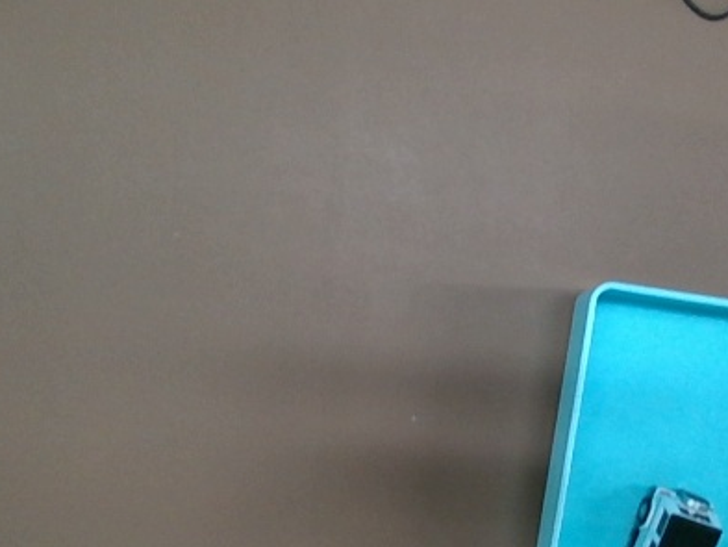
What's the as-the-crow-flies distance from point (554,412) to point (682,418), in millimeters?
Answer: Close to 104 millimeters.
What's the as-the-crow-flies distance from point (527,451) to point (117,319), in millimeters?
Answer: Close to 345 millimeters.
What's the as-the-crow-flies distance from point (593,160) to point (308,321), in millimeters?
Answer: Close to 259 millimeters.
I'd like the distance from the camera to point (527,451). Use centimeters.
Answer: That's 56.3 centimeters.
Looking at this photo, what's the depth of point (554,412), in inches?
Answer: It's roughly 22.0 inches from the lens.
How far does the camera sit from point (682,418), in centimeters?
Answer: 54.5 centimeters.
